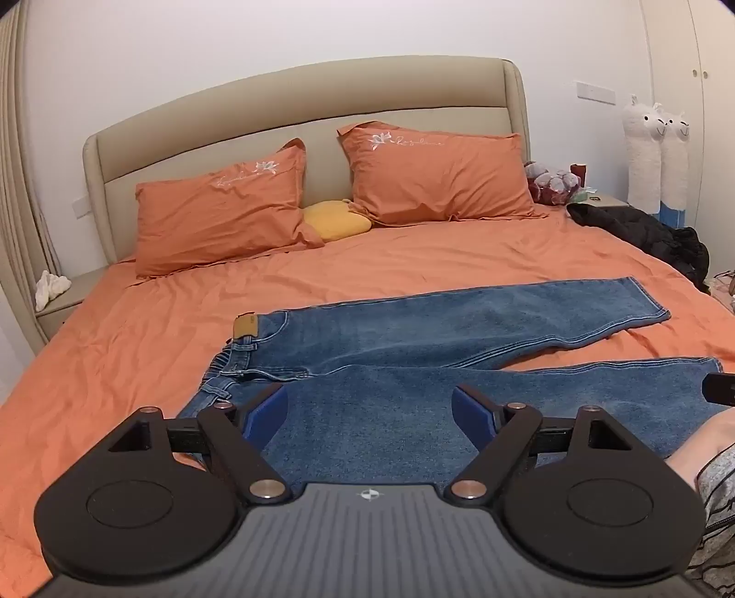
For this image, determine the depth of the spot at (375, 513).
About 5.5 centimeters.
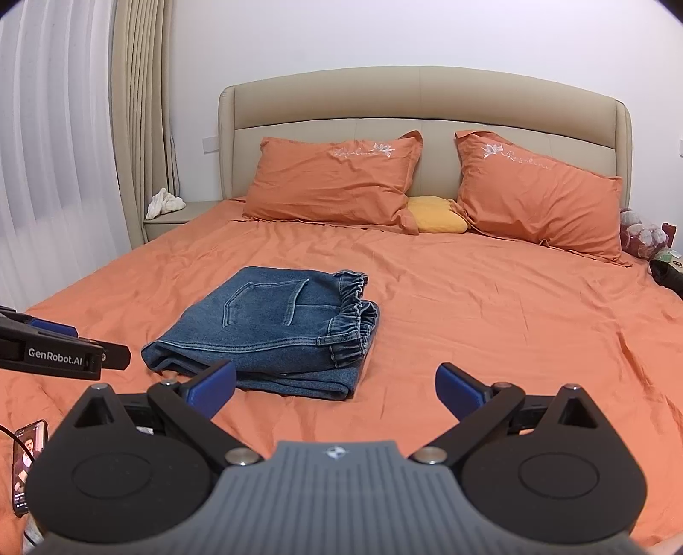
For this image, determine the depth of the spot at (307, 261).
About 81.1 centimeters.
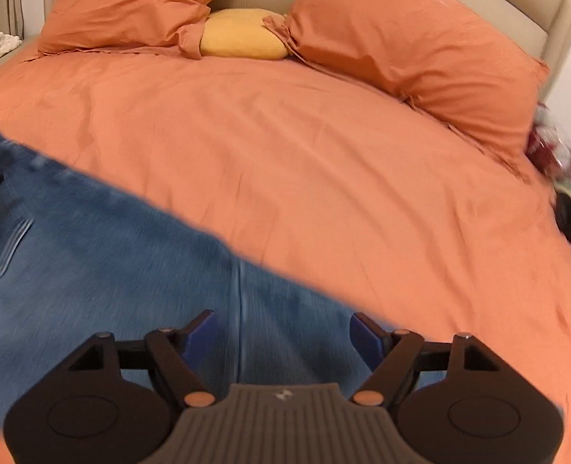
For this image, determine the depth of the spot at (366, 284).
About 25.3 centimeters.
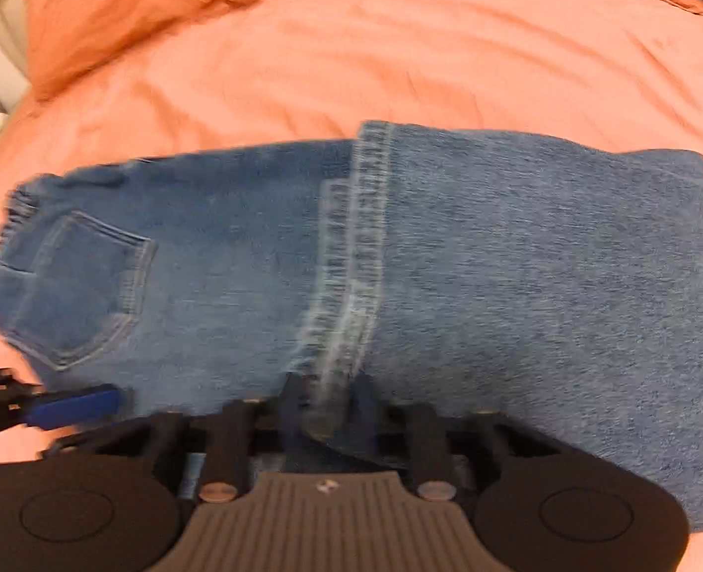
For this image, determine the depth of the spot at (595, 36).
About 25.5 centimeters.
